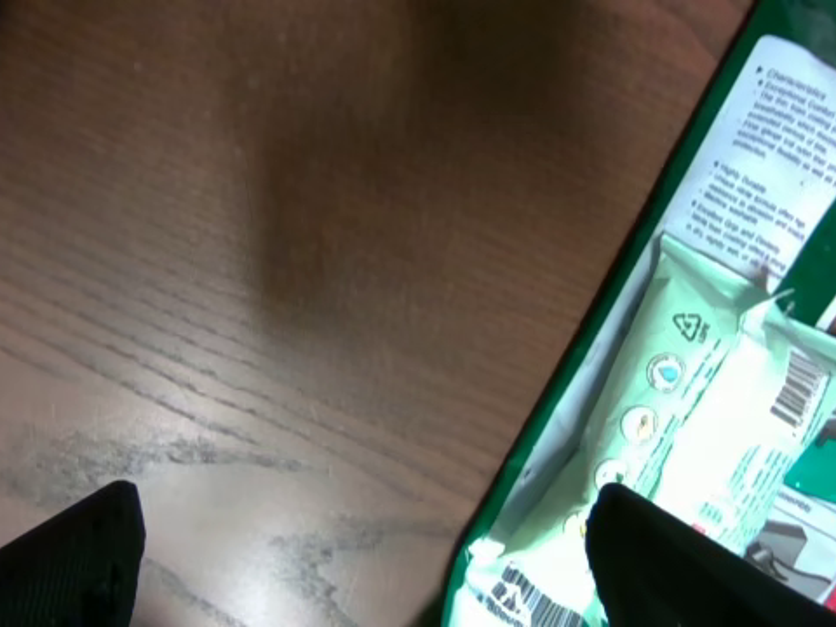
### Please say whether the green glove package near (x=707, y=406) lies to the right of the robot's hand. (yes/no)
Yes.

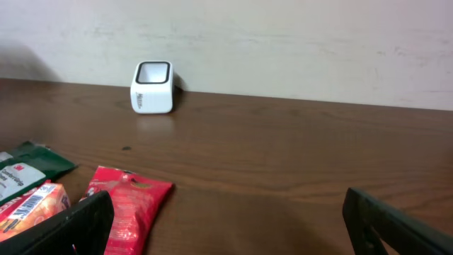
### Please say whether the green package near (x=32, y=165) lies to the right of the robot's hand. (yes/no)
No.

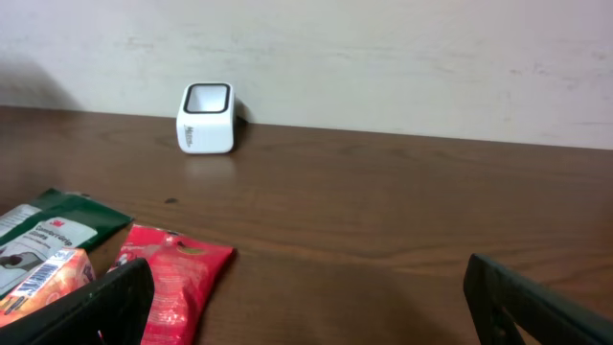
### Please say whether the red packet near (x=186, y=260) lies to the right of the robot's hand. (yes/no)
No.

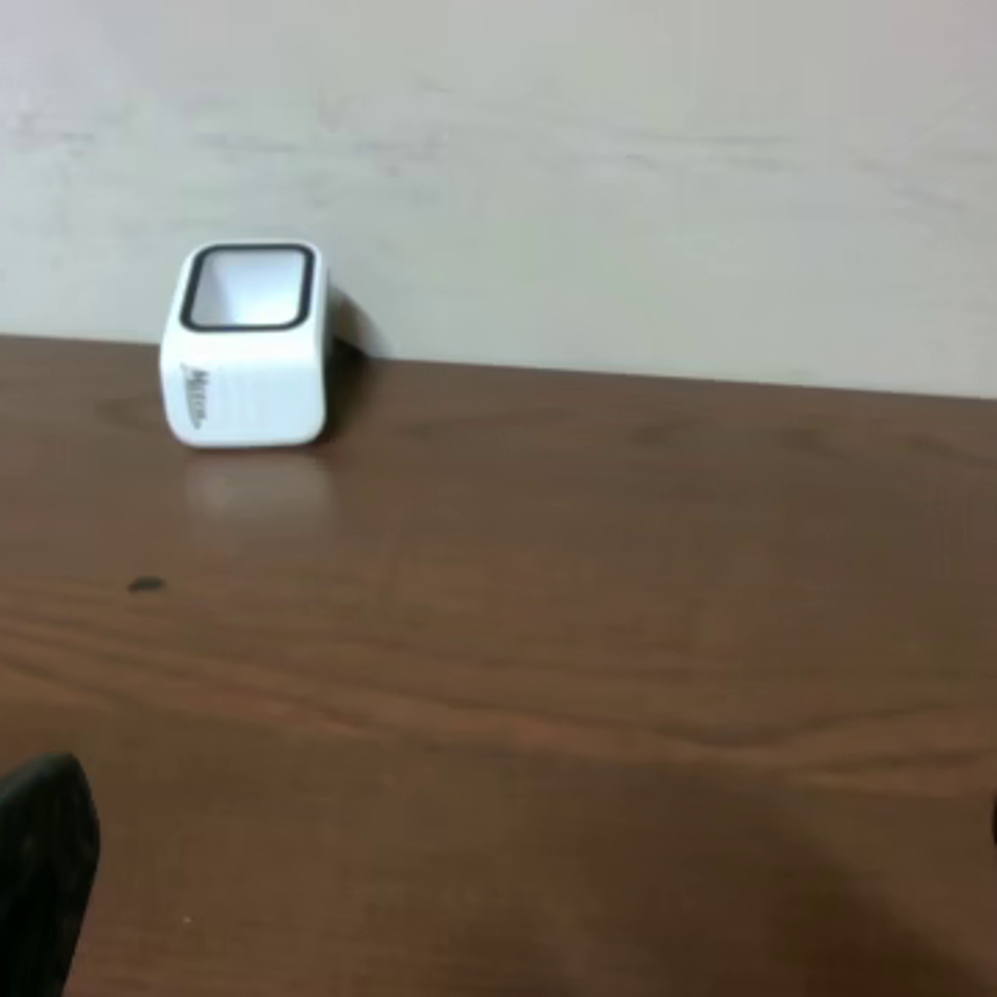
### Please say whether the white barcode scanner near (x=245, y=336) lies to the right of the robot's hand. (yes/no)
No.

